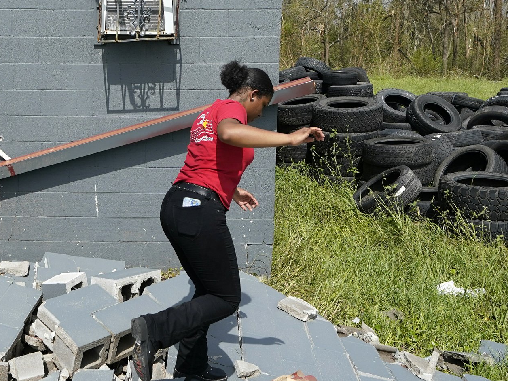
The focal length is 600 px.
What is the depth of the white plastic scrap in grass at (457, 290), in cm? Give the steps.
Opposite edges: (437, 287), (485, 291)
Physical span ~ 40.5 cm
Span in the image = sqrt((485 - 437)**2 + (291 - 287)**2) = 48 px
Distance from the camera = focal length * physical span / span in the image = 600 * 40.5 / 48 = 506.2 cm
